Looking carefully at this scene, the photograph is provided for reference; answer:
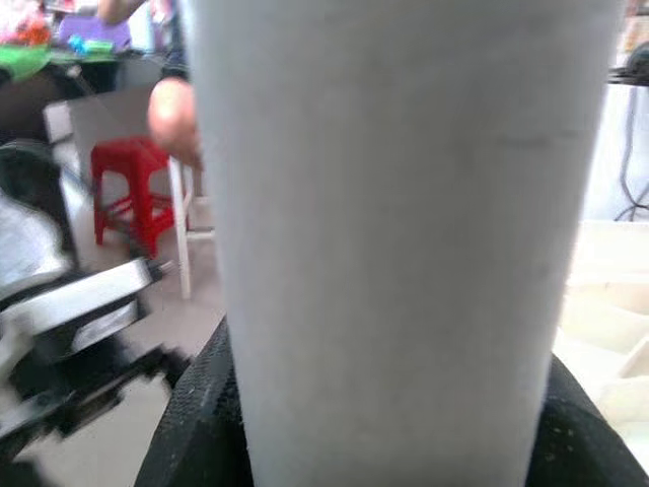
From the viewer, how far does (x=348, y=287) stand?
0.181 ft

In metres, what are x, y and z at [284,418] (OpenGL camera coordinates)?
(-0.005, -0.025, -0.057)

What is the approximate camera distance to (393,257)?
53mm

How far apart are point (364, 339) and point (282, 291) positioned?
0.043ft

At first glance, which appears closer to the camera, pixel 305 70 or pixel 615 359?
pixel 305 70

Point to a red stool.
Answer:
(139, 193)

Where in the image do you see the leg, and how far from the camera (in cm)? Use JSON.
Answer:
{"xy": [401, 233], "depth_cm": 5.2}

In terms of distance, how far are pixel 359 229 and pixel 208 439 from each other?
0.036 metres

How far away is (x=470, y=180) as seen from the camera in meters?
0.050

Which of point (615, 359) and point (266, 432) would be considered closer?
point (266, 432)

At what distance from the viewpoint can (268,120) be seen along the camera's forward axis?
0.050 meters

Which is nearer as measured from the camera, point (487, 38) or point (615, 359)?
point (487, 38)

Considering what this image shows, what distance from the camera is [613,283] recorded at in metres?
0.363

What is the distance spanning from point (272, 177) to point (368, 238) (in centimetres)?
1.4

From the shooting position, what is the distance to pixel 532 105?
4.8 cm

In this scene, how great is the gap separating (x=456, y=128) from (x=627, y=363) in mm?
316

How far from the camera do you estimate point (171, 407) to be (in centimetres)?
6.3

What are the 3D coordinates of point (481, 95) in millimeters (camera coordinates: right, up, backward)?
(18, 16, -47)

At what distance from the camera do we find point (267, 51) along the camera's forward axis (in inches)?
1.88
